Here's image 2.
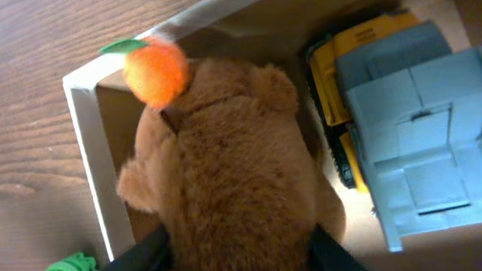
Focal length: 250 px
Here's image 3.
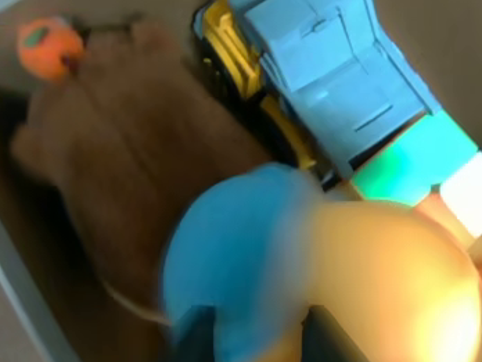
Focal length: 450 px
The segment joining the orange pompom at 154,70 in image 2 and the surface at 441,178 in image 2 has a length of 110mm.
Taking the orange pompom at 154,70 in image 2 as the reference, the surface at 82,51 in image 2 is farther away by 146mm.
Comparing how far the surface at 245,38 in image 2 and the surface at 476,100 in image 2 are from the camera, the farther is the surface at 245,38 in image 2.
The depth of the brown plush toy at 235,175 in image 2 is 74mm.
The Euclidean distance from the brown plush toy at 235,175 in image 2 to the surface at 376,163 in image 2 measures 58mm.
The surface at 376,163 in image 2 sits 96mm from the camera.
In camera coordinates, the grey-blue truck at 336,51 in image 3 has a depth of 163mm.
